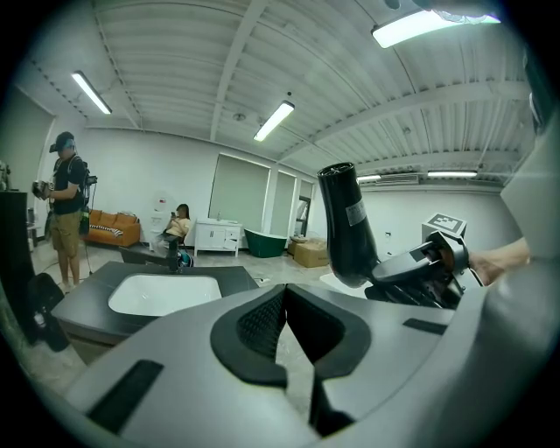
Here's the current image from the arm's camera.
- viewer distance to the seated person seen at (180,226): 2.02 m
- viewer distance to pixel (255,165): 3.62 m
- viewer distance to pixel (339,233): 0.17 m
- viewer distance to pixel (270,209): 3.91 m
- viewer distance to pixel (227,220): 3.34 m
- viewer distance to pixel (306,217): 4.95 m
